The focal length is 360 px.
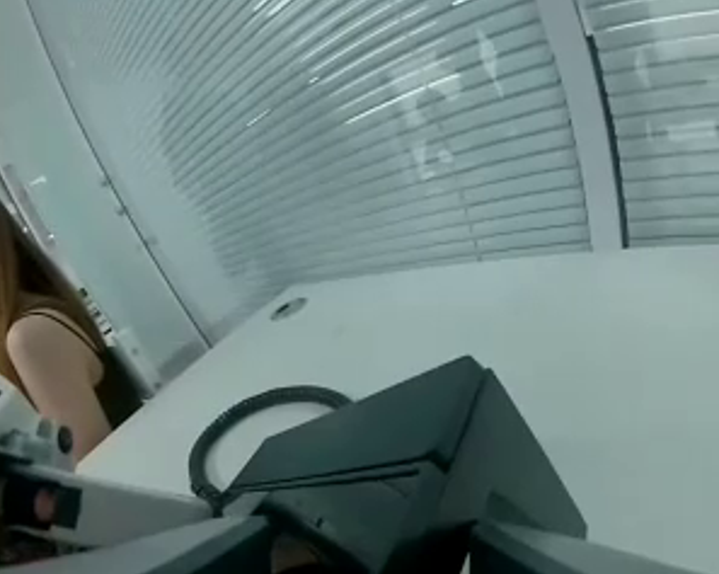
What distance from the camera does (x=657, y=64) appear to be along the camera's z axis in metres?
0.266

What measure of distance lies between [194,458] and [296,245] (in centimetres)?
44.5

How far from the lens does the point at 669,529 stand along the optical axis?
0.371 feet

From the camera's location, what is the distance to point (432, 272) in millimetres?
476

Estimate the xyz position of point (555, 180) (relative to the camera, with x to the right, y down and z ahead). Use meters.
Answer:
(0.216, -0.126, 0.381)

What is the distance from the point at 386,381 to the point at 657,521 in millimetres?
223

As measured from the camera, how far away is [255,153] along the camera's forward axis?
60.8 centimetres

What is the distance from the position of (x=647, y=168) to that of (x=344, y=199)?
0.396m

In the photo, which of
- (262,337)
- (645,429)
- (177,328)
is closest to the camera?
(645,429)

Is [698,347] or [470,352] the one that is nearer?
[698,347]

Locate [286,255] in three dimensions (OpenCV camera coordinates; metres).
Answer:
(-0.136, -0.061, 0.690)

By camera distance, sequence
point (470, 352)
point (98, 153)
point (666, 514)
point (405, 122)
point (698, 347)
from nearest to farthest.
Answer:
1. point (666, 514)
2. point (698, 347)
3. point (470, 352)
4. point (405, 122)
5. point (98, 153)

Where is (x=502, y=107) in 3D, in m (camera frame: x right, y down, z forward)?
(0.153, -0.202, 0.379)

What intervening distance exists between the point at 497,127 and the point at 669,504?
39.1cm

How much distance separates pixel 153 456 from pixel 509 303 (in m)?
0.404

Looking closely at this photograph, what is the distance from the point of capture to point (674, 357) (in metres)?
0.199

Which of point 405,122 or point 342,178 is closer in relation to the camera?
point 405,122

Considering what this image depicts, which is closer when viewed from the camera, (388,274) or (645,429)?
(645,429)

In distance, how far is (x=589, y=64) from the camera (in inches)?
11.20

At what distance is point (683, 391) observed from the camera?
6.80 inches

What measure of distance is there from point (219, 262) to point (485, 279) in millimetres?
635

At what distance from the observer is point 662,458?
14.5 cm

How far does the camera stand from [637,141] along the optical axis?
30.9 cm
